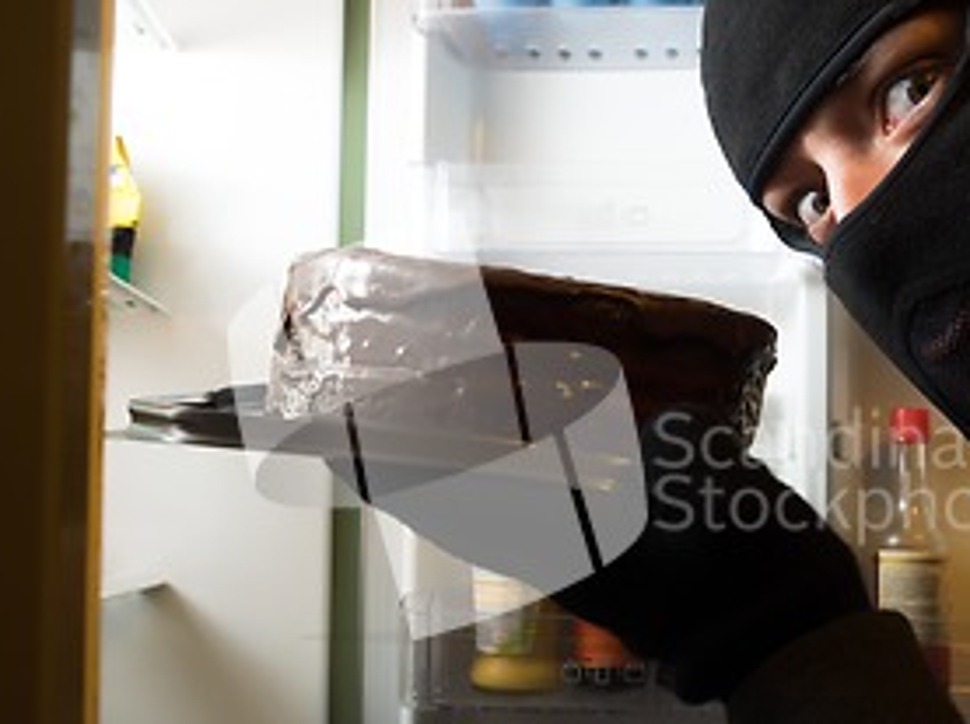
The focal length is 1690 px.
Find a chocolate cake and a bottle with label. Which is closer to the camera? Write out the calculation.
Chocolate cake: pixel (499, 337), depth ~ 80.2 cm
Bottle with label: pixel (915, 543), depth ~ 108.9 cm
Comparison: 80.2 < 108.9
Answer: chocolate cake
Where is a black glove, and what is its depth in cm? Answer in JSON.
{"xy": [716, 564], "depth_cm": 68.7}
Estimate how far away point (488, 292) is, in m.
0.806
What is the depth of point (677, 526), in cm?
68.8
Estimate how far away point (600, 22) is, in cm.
106.6
